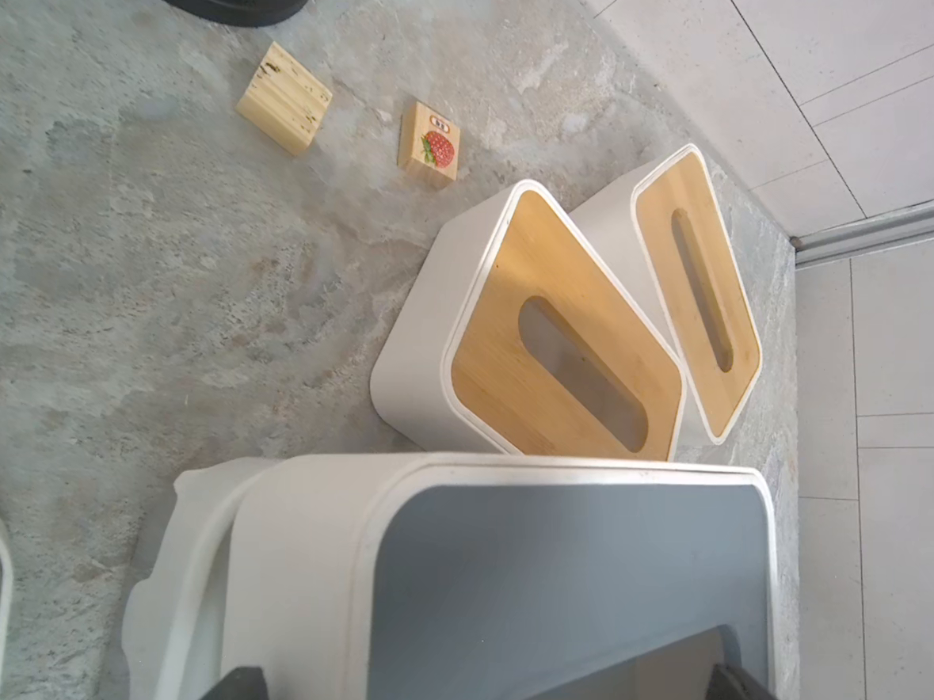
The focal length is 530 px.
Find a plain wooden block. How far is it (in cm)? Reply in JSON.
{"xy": [284, 101], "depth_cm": 22.3}
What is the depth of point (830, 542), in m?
0.65
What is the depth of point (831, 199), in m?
0.64
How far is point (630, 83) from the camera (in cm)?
44.1
